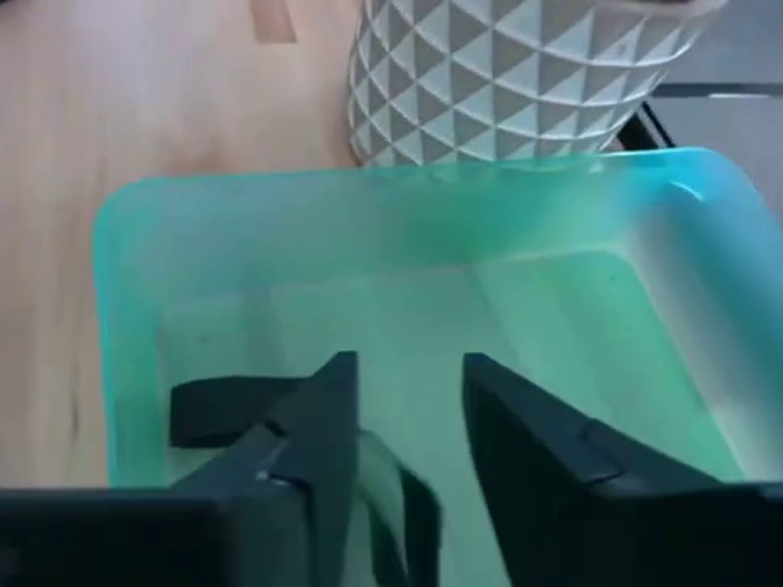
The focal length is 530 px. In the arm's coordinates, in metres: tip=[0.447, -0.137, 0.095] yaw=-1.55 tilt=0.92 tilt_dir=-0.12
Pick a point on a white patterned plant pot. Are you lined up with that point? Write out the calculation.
White patterned plant pot: at (493, 80)
Where the gripper would land if it went straight down: (350, 483)
Offset right in the picture ≈ 0.033 m
Offset up in the picture ≈ 0.117 m
Picture right, in the arm's axes = (cos(yaw), sin(yaw)) = (cos(-1.55), sin(-1.55)) = (0.021, -1.000)
Picture up, in the arm's axes = (-sin(yaw), cos(yaw)) = (1.000, 0.021)
Move = offset right × picture right + offset up × picture up = 0.033 × (0.021, -1.000) + 0.117 × (1.000, 0.021) = (0.118, -0.031) m
New position = tip + move = (0.447, -0.137) + (0.118, -0.031) = (0.565, -0.168) m
Length of the move = √(0.118² + (-0.031)²) = 0.122 m
Lined up (within 0.02 m)? 0.122 ≥ 0.02, so no
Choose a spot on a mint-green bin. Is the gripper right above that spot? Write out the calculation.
Mint-green bin: at (606, 268)
Where the gripper would land if it went straight down: (350, 483)
Offset right in the picture ≈ 0.131 m
Offset up in the picture ≈ 0.111 m
Picture right, in the arm's axes = (cos(yaw), sin(yaw)) = (cos(-1.55), sin(-1.55)) = (0.021, -1.000)
Picture up, in the arm's axes = (-sin(yaw), cos(yaw)) = (1.000, 0.021)
Move = offset right × picture right + offset up × picture up = 0.131 × (0.021, -1.000) + 0.111 × (1.000, 0.021) = (0.114, -0.129) m
New position = tip + move = (0.447, -0.137) + (0.114, -0.129) = (0.561, -0.266) m
Length of the move = √(0.114² + (-0.129)²) = 0.172 m
Lined up (within 0.02 m)? 0.172 ≥ 0.02, so no
